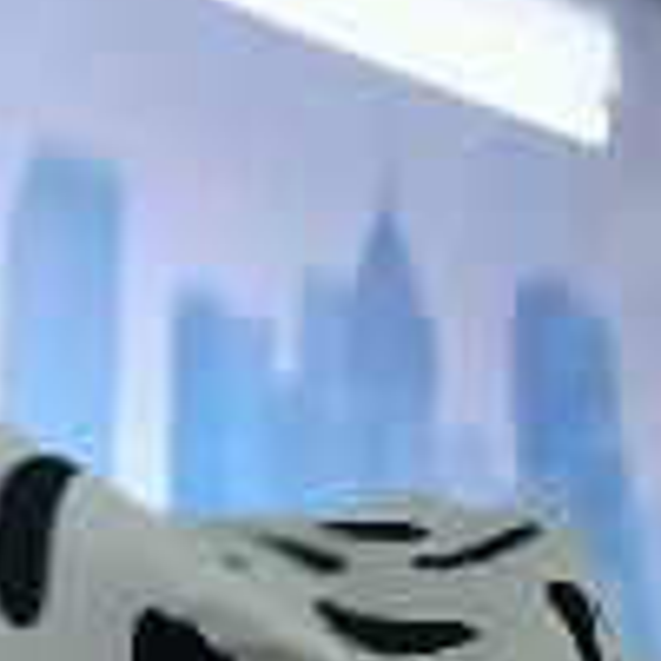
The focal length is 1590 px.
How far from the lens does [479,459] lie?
0.758 meters

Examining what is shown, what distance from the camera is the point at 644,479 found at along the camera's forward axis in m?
0.824

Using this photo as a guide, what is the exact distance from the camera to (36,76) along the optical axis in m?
0.702

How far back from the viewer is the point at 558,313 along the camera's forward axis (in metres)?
0.839

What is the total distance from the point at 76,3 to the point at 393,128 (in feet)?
0.587

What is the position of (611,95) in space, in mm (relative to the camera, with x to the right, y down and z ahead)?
(168, -140, 958)

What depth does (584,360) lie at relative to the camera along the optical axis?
0.835 meters

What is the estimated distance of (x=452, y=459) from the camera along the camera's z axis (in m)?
0.749

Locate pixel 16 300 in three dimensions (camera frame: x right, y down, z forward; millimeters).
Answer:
(-127, -12, 647)

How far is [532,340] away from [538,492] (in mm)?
87

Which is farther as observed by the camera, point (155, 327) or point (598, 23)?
point (598, 23)

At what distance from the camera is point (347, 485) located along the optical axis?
0.702 metres

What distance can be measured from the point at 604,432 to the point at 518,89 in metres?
0.213

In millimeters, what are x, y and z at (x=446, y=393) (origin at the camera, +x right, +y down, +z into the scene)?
(56, 30, 764)

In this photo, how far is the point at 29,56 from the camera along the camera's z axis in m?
0.706

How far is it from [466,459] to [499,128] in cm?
21.5

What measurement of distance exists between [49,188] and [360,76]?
21.3 centimetres

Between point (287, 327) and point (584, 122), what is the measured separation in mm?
295

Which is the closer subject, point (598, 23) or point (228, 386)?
point (228, 386)

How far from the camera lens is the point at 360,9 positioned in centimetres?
86.1
